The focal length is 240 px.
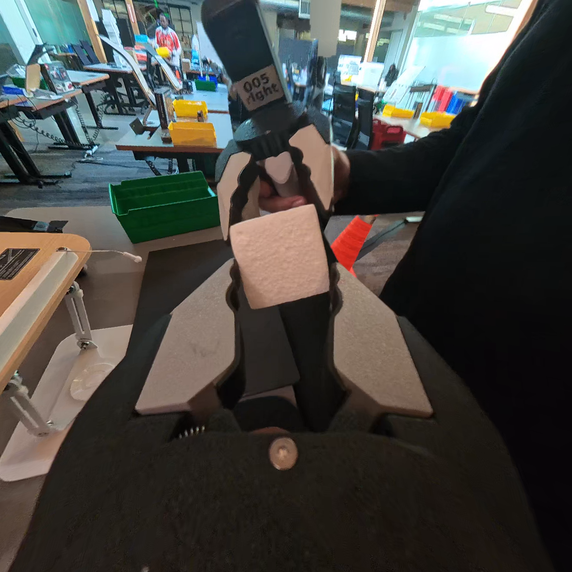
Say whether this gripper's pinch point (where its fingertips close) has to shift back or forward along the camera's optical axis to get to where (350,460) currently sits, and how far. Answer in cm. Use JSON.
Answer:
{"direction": "back", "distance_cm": 10.3}

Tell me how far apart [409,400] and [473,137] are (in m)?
0.306

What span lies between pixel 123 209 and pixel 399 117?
128.72 inches

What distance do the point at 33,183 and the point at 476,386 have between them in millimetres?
3844

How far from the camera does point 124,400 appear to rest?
64 millimetres

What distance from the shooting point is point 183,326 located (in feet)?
0.285

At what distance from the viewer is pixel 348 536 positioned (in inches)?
1.57

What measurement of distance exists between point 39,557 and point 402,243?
100.37 inches

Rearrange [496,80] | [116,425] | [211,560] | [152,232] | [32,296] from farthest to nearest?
[152,232], [32,296], [496,80], [116,425], [211,560]

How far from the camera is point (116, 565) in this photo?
0.037 m

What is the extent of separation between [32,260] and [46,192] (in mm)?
3156

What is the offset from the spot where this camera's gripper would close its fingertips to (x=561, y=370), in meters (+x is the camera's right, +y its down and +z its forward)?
(0.197, 0.076, 0.019)

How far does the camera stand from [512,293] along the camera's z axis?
19.4 centimetres

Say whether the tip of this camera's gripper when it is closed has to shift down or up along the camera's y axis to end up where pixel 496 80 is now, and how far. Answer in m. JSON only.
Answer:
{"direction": "up", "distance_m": 0.188}

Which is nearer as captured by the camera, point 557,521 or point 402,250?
point 557,521

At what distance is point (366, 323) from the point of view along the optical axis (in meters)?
0.089

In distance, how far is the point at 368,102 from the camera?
2.098 metres

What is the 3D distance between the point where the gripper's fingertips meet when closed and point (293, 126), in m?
0.136

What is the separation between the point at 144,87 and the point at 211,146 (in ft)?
2.455

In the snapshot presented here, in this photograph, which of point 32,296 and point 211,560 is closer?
point 211,560

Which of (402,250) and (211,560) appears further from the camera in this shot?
(402,250)

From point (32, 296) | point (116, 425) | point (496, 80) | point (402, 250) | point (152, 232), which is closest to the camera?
point (116, 425)

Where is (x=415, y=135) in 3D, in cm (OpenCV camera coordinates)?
(119.1, -138.3, 220.8)

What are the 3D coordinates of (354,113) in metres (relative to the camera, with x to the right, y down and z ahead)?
(0.843, -2.135, 2.973)

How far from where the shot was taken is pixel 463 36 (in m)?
4.941

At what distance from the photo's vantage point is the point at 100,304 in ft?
1.672

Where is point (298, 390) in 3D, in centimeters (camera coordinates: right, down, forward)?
(2.1, 17.4, 40.0)
